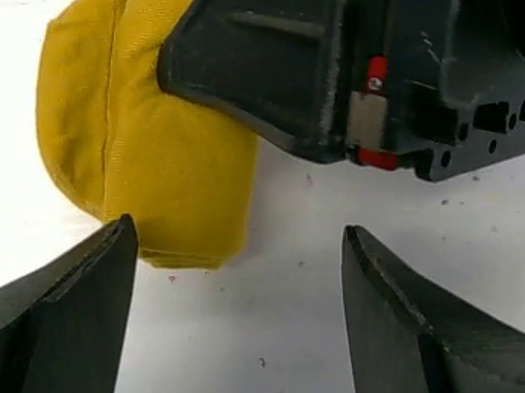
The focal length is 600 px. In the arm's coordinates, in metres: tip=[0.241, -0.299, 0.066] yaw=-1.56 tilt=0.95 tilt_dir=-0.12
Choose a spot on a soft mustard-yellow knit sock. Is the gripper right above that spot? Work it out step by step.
Soft mustard-yellow knit sock: pixel (131, 147)
Going straight down, the gripper lands at: (226, 231)
Gap right in the picture ≈ -0.028 m
Gap up in the picture ≈ 0.023 m
Picture right, in the arm's axes = (cos(yaw), sin(yaw)) = (cos(-1.56), sin(-1.56)) = (0.011, -1.000)
Picture up, in the arm's axes = (-sin(yaw), cos(yaw)) = (1.000, 0.011)
Move = gap right × picture right + gap up × picture up = -0.028 × (0.011, -1.000) + 0.023 × (1.000, 0.011) = (0.023, 0.028) m
Goal = tip + move = (0.241, -0.299) + (0.023, 0.028) = (0.264, -0.271) m
Length of the move = √(0.023² + 0.028²) = 0.036 m
Lined up (within 0.02 m)? 0.036 ≥ 0.02, so no
